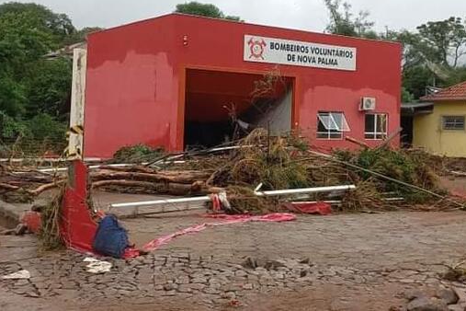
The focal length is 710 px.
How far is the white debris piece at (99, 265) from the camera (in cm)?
731.6
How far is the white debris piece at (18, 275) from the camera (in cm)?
715.6
